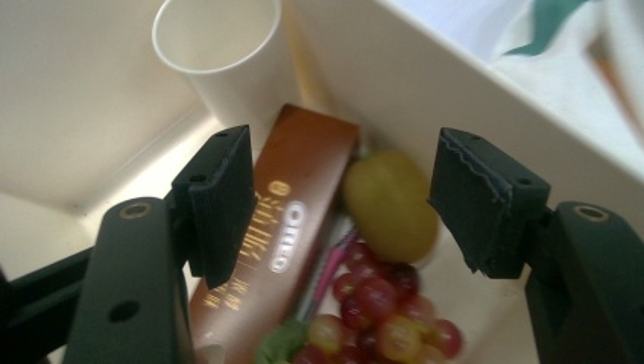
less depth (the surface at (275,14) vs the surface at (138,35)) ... The surface at (275,14).
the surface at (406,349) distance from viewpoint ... 15 centimetres.
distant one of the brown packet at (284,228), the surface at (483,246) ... The brown packet at (284,228).
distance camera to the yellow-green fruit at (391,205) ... 18 centimetres.
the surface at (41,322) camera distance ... 6 centimetres.
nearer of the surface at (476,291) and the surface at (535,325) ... The surface at (535,325).
